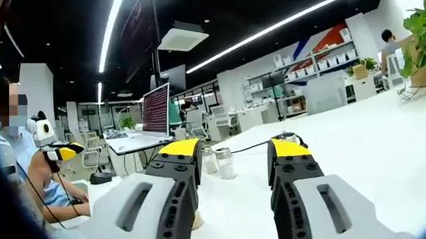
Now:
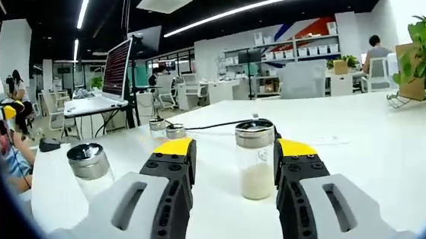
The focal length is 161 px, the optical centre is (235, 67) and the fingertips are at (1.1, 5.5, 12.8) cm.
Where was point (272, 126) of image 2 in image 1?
[294, 135]
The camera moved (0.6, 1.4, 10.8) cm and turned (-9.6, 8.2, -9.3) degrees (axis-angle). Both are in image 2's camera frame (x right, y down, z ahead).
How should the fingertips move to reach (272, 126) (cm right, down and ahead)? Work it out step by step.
Match in image 1: (294, 135)
Lens distortion: too large to triangulate
Depth by eye ≈ 20.1 cm
Right of the camera ≈ 4.9 cm
Down from the camera ≈ 7.9 cm
Offset = (right, down, depth) − fingertips = (4.9, 7.9, 20.1) − (1.1, 5.5, 12.8) = (3.8, 2.4, 7.3) cm
Between the fingers? no
